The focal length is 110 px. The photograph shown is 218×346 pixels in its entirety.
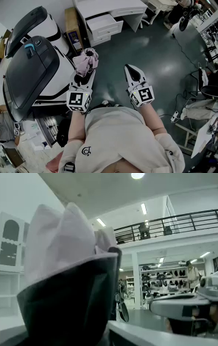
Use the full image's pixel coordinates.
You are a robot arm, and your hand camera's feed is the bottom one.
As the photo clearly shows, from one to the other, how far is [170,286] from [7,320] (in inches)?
184.73

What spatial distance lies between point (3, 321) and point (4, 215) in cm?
108.1

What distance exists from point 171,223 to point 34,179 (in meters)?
4.937

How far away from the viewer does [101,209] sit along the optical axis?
548.1cm

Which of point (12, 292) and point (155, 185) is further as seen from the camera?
point (155, 185)

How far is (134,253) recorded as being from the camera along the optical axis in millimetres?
4573

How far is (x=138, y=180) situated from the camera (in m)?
4.239

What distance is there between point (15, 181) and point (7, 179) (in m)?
0.123

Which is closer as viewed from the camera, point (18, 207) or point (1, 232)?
point (1, 232)

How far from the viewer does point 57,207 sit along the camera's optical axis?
1917mm

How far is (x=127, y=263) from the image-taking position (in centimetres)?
477.7

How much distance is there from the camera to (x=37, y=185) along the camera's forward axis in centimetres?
147.8

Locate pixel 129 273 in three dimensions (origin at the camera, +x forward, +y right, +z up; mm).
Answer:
(4796, 853, -591)

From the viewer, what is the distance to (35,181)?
1.436 m

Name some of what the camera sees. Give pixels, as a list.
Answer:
- umbrella (65, 262)

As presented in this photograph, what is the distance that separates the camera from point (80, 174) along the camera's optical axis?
143.29 inches

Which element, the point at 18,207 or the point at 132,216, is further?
the point at 132,216

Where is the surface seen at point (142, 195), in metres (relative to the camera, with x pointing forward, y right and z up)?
(4.866, 1.630, 2.856)
